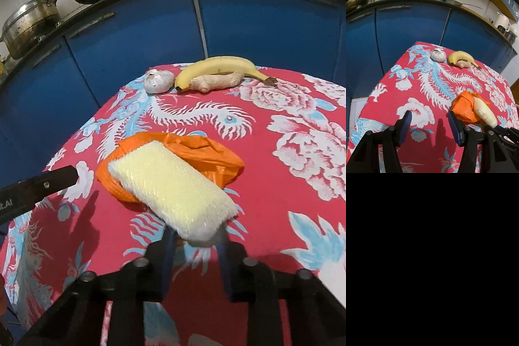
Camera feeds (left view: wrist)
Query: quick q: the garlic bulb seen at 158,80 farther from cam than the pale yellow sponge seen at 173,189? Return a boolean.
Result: True
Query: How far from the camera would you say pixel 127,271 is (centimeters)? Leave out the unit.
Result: 7.3
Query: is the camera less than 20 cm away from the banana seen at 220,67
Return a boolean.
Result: False
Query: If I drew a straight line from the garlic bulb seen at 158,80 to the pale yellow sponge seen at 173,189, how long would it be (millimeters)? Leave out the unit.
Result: 219
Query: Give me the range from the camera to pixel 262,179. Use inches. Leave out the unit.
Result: 5.6
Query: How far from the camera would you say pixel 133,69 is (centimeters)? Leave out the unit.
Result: 47.1
